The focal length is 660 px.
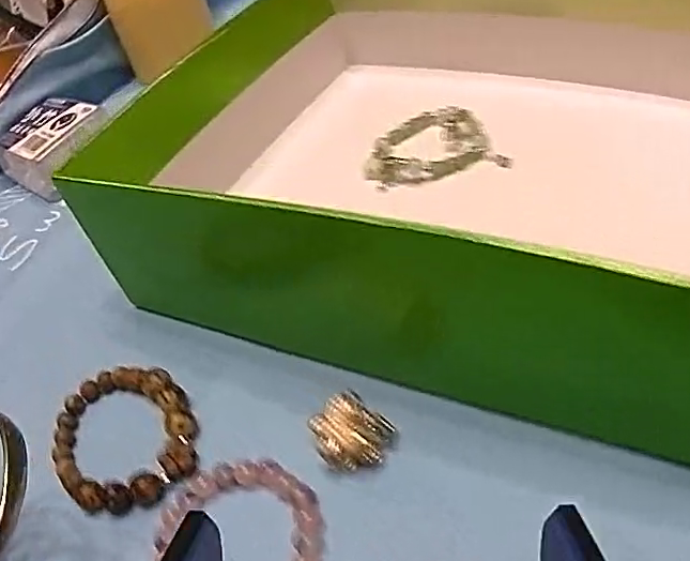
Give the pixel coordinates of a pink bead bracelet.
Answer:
[242, 546]

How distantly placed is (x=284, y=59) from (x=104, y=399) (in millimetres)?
193

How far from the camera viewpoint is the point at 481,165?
0.283 meters

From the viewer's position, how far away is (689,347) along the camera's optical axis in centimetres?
13.3

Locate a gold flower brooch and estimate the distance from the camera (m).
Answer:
(354,430), 0.192 m

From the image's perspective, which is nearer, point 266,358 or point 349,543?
point 349,543

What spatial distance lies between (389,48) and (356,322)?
0.217 meters

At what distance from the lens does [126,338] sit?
264 millimetres

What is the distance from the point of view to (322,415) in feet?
0.651

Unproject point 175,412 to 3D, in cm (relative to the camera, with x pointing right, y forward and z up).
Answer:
(-5.9, 21.9, -4.5)

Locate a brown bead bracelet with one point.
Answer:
(124,439)

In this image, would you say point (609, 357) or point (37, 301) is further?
point (37, 301)

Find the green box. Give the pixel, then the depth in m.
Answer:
(504, 321), 0.161 m

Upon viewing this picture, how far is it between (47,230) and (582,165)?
28.1 cm

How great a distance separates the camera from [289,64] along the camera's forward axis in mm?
334

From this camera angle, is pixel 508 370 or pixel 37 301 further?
pixel 37 301

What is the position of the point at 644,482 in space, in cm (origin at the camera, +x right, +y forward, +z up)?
(8.5, 16.7, -5.6)

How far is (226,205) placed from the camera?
0.605 ft

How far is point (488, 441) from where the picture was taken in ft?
0.624

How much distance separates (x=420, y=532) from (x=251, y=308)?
3.68 inches

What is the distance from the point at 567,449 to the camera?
7.12 inches
